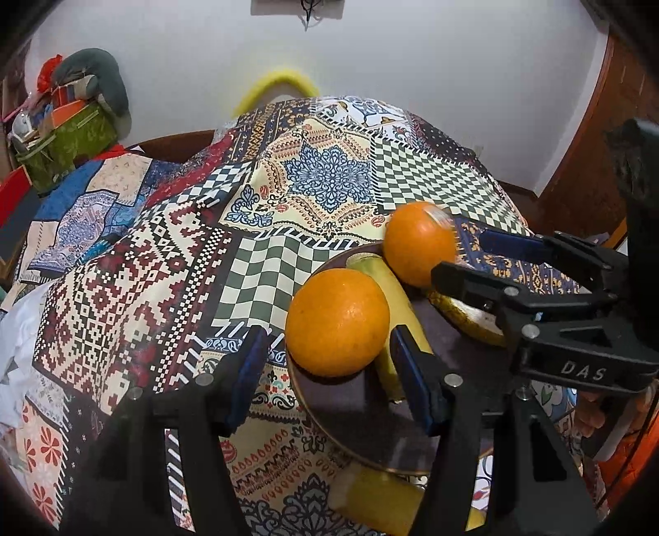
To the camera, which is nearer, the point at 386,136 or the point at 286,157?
the point at 286,157

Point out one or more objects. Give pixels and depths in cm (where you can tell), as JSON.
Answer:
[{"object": "patchwork cloth", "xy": [173, 264], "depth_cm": 17.2}, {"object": "orange", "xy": [337, 322], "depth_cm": 12.3}, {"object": "dark round plate", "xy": [363, 417], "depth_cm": 12.6}, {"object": "wooden door", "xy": [584, 164]}, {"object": "yellow fruit", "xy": [370, 507]}]

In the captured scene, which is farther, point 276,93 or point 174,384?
point 276,93

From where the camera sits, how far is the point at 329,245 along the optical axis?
0.784 feet

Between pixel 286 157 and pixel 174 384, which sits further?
pixel 286 157

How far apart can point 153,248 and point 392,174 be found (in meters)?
0.322

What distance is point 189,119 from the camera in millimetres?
1029

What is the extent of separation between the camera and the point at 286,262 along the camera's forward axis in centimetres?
20.6

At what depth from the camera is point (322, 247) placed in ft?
0.778

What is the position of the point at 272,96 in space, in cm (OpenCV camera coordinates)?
(-28.6, -82.7, 102.0)

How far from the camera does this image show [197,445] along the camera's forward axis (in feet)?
0.150

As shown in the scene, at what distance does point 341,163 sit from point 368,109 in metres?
0.177

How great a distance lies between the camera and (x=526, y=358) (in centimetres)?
6.6

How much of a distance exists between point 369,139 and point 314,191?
169 millimetres

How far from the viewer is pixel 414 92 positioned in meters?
1.075

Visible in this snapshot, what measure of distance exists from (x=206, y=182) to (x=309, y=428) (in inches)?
12.79

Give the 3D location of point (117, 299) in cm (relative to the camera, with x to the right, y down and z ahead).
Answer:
(-17.1, 2.7, 14.8)

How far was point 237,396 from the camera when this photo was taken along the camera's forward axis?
0.227 ft
